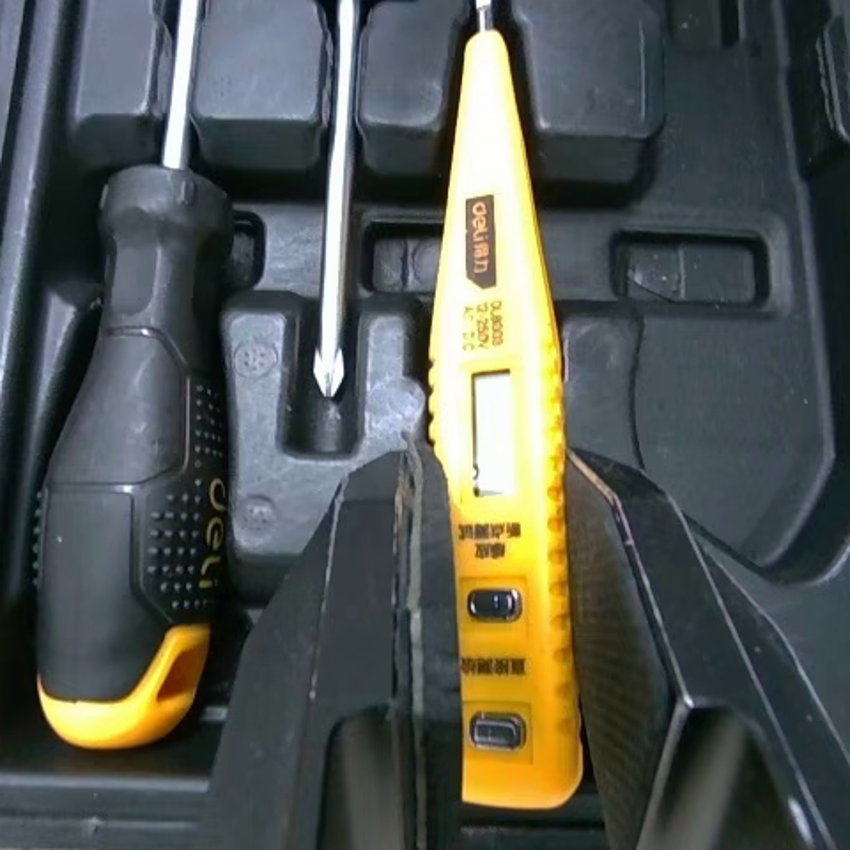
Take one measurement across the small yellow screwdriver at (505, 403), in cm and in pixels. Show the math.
Actual size ≈ 1.8 cm
Edge pixels: (431, 408), (560, 401)
Size in the image = √((560 − 431)² + (408 − 401)²) = 129 px
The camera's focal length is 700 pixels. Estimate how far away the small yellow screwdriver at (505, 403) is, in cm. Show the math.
Distance from the camera = focal length × actual size / size in the image = 700 × 1.8 / 129 = 9.8 cm
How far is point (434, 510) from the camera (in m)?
0.073
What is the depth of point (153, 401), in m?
0.099
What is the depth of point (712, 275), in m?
0.119
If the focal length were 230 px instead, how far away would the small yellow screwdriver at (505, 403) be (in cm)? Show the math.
Distance from the camera = focal length × actual size / size in the image = 230 × 1.8 / 129 = 3.2 cm
